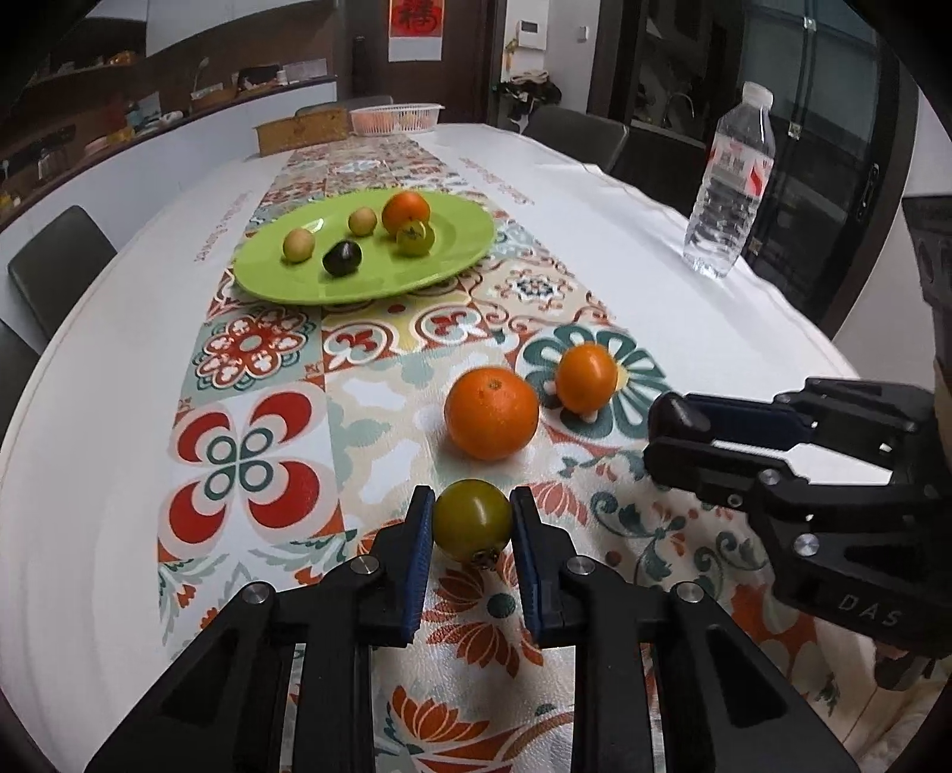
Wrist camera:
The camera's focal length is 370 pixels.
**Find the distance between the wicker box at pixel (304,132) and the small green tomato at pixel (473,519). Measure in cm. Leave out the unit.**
103.5

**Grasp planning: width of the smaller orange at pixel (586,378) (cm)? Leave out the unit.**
2.9

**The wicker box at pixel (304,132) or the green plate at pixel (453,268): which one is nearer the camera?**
green plate

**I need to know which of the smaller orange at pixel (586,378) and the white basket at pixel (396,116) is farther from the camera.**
white basket

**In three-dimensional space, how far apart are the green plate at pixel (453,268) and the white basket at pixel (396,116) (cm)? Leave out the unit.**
82.2

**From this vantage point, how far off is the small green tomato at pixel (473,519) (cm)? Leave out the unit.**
10.6

